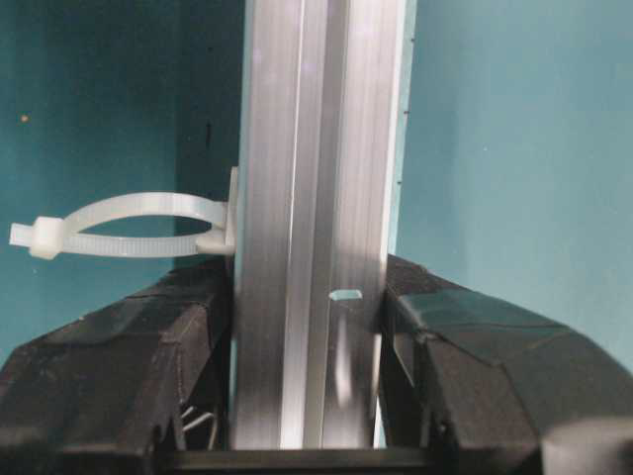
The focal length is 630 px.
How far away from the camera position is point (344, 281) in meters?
0.113

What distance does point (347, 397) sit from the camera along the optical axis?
0.116m

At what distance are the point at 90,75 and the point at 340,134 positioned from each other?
0.265 ft

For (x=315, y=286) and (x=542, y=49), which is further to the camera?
(x=542, y=49)

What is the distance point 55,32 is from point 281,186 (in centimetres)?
8.5

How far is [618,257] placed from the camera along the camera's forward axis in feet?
0.566

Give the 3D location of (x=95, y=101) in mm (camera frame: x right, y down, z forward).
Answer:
(-53, -33, 159)

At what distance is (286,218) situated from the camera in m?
0.110

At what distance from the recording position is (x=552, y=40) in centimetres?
16.1

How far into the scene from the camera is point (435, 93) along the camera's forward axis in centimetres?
16.3

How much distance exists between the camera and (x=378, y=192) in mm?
111

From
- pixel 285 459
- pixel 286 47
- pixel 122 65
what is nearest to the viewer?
pixel 285 459

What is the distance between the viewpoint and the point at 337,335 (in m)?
0.114

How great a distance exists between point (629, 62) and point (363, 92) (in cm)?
9.3

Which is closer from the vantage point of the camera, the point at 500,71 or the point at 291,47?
the point at 291,47

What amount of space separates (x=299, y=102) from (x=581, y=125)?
0.307ft

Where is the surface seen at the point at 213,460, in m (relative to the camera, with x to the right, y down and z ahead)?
(-0.010, 0.025, 0.069)

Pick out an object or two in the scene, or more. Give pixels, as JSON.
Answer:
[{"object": "looped white cable tie", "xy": [120, 231]}]
